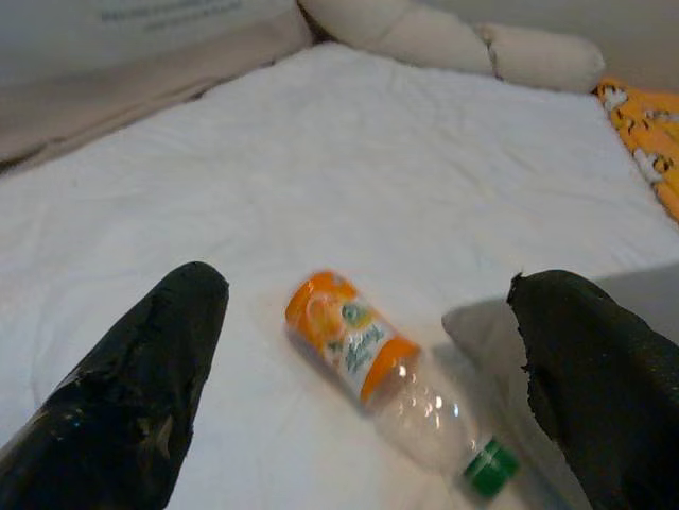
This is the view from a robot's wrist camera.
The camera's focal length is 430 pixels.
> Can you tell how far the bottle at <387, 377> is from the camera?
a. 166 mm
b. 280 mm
b
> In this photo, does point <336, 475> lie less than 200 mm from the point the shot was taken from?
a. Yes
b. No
b
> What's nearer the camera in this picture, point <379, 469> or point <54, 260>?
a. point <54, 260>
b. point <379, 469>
b
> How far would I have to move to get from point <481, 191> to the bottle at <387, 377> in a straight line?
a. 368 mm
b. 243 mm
a
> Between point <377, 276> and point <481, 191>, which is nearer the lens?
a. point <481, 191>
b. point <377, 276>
b
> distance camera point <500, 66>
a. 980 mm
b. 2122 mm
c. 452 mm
a
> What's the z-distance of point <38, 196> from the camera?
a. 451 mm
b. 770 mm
a
